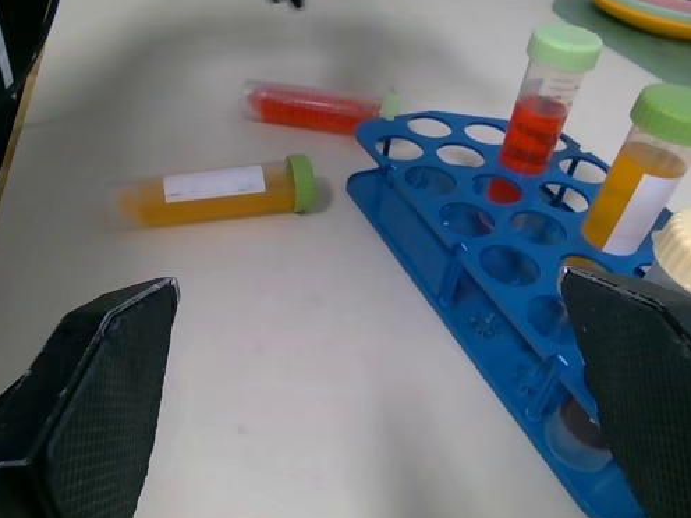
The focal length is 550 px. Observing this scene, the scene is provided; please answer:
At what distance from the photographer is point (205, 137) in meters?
0.384

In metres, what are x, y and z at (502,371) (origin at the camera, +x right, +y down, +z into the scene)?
(0.072, 0.052, 0.257)

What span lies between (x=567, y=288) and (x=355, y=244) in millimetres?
224

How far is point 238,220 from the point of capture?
12.70 inches

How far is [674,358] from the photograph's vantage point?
71 millimetres

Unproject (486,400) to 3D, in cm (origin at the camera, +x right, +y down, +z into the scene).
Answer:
(6.4, 6.4, 25.1)

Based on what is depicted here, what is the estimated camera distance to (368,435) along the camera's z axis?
0.230 meters

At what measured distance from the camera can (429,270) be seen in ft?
0.937

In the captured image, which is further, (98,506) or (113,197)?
(113,197)

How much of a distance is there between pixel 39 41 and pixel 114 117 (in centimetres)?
17.5

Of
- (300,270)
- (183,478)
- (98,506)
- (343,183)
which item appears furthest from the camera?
(343,183)

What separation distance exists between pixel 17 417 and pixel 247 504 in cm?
16.4

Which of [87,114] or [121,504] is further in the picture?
[87,114]

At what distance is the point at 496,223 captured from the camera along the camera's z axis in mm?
275

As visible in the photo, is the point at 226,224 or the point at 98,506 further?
the point at 226,224

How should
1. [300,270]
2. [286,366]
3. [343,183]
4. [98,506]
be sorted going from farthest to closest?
1. [343,183]
2. [300,270]
3. [286,366]
4. [98,506]

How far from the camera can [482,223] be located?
0.286 m

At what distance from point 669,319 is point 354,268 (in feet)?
0.766

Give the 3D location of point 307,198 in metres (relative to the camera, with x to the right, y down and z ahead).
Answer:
(-0.023, -0.035, 0.320)

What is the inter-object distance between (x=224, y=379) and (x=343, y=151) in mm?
203

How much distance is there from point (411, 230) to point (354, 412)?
0.103 meters

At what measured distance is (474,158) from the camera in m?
0.360

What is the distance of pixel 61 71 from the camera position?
0.441 metres
